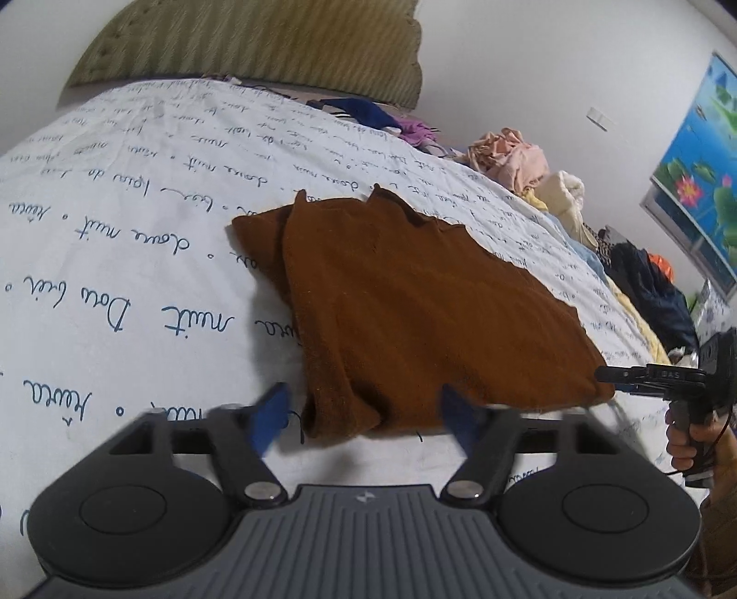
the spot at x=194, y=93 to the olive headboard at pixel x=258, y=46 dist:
656 millimeters
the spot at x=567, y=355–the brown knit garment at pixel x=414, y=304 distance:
215 millimeters
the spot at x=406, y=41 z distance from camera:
1459 millimeters
